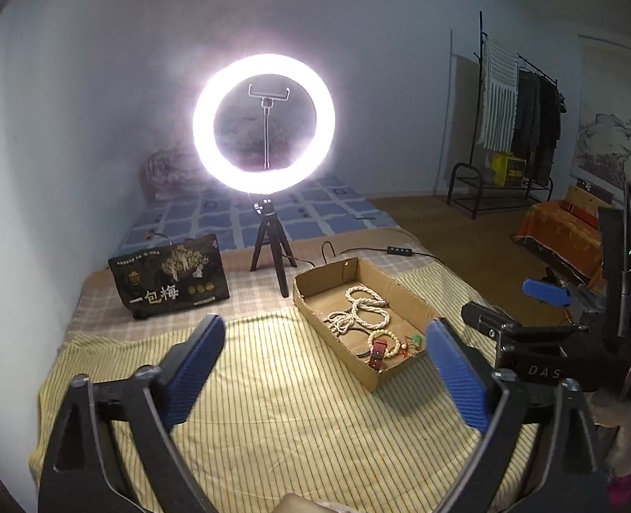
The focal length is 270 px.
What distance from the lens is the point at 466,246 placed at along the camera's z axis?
1458 mm

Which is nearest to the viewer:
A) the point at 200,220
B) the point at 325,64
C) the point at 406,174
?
the point at 200,220

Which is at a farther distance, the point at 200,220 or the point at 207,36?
the point at 207,36

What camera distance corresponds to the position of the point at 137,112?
912mm

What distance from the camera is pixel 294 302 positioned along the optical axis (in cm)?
52.9

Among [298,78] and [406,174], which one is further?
[406,174]

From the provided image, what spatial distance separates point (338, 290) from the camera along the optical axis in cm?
56.6

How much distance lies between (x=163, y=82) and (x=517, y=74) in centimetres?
267.5

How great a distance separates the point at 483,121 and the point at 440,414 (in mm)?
2029

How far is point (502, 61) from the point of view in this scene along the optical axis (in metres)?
1.25

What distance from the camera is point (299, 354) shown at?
42.9 cm

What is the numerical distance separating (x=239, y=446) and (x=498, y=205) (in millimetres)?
2657

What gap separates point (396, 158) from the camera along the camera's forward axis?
1960mm

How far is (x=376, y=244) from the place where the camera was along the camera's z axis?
759 millimetres

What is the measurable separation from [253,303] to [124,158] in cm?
86.9

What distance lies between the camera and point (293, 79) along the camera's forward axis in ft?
1.27

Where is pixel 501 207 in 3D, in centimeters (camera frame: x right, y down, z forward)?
(175.7, -44.7, 203.7)

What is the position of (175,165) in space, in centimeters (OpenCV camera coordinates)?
(-63.8, -40.6, 103.6)

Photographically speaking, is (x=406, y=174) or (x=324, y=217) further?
(x=406, y=174)

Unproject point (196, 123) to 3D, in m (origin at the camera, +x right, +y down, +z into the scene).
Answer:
(-0.196, -0.212, 0.361)

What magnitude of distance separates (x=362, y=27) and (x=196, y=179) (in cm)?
151.4

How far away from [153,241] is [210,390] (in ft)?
2.09

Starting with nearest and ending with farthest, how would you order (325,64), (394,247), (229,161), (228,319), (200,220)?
(229,161) < (228,319) < (394,247) < (200,220) < (325,64)
